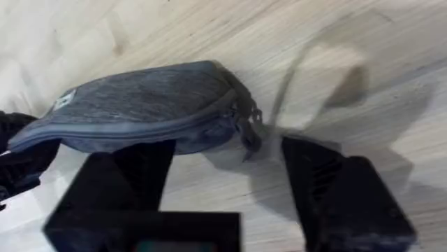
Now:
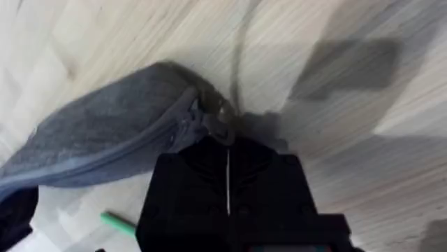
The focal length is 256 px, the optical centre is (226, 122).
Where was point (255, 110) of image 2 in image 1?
[281, 124]
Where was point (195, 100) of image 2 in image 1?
[235, 101]
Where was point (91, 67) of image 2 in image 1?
[140, 49]
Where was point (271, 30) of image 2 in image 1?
[316, 60]
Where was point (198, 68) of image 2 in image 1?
[242, 75]
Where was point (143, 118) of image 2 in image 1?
[194, 104]
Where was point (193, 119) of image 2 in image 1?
[232, 116]
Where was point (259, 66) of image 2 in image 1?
[297, 87]
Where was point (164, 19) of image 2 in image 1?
[223, 26]
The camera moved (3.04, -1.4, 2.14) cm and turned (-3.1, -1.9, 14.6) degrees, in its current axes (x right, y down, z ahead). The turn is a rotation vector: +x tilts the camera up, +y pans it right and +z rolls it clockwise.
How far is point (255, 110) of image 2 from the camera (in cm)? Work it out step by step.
Match in image 1: (281, 124)
Lens distortion: small
Corrected for the turn = (281, 124) rotated by (3.1, 1.9, -14.6) degrees = (287, 95)
Shift in x = 287 - 255 = 32 px
Pixels from centre = 287 - 226 = 61 px
Depth = (focal length * move right - pixels from centre * move ahead) / shift = (256 * 3.04 - 61 * 2.14) / 32 = (778.24 - 130.54) / 32 = 647.7 / 32 = 20.2 cm
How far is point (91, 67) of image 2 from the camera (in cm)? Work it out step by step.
Match in image 1: (140, 49)
Lens distortion: small
Corrected for the turn = (140, 49) rotated by (3.1, 1.9, -14.6) degrees = (131, 58)
Shift in x = 131 - 91 = 40 px
Pixels from centre = 131 - 226 = -95 px
Depth = (focal length * move right - pixels from centre * move ahead) / shift = (256 * 3.04 - (-95) * 2.14) / 40 = (778.24 - (-203.3)) / 40 = 981.54 / 40 = 24.5 cm
